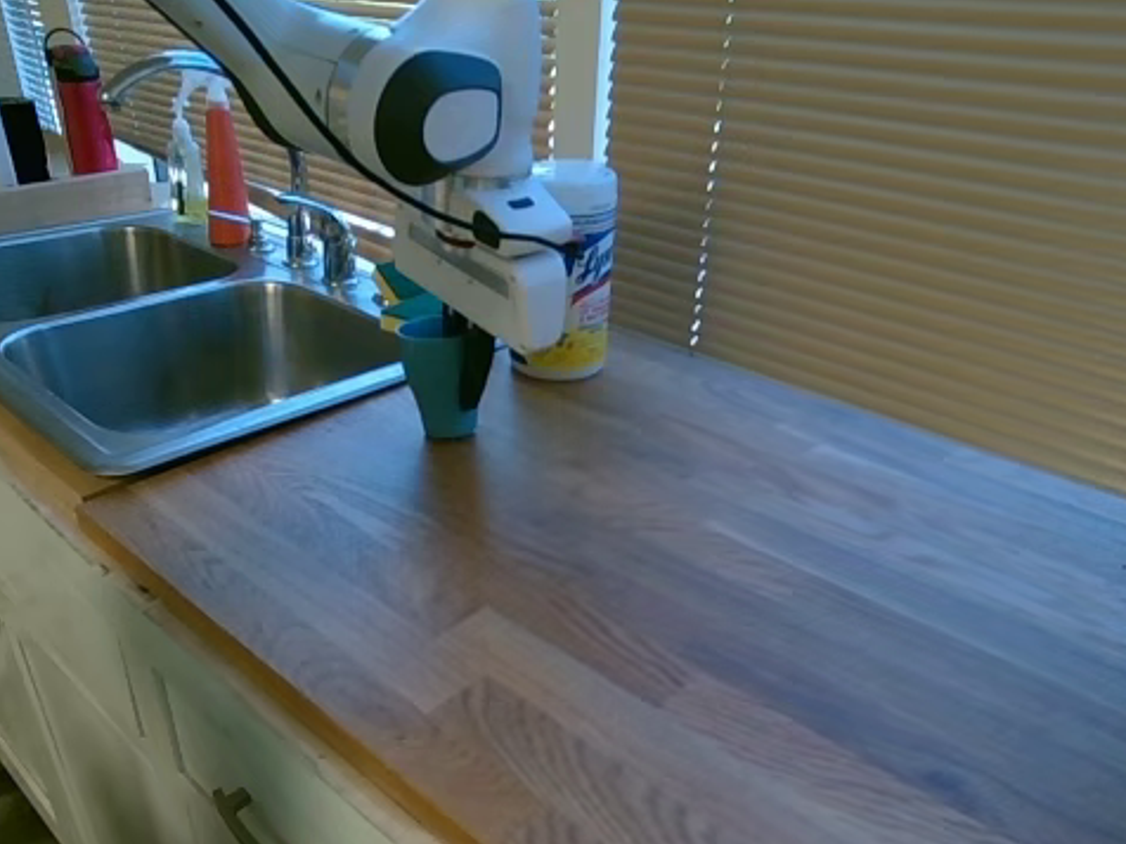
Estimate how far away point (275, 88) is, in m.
0.62
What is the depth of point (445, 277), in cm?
77.3
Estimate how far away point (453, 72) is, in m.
0.58
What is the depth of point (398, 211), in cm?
79.8
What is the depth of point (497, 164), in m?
0.68
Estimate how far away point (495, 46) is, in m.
0.62
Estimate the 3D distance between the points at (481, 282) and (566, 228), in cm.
8.3
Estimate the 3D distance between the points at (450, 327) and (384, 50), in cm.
26.3
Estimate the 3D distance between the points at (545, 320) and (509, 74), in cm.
17.2
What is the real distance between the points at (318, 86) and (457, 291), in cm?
20.7
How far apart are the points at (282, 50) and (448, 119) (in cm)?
12.5
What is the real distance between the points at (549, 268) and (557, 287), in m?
0.01
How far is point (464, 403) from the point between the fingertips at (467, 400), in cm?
1.3
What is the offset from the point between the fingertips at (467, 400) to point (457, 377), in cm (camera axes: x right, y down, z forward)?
-0.8, -1.8, -2.1
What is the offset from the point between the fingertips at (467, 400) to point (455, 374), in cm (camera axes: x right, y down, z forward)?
-1.0, -2.1, -1.9
